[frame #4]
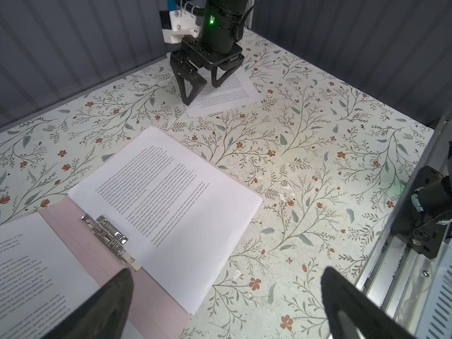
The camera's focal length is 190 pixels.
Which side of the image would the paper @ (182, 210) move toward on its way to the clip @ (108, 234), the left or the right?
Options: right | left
left
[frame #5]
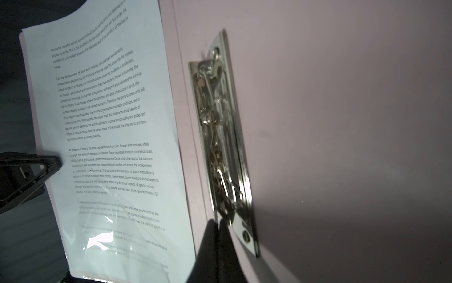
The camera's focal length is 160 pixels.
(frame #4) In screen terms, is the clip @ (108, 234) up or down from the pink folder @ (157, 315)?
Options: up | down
up
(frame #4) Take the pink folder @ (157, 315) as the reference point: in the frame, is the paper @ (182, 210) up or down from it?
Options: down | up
up
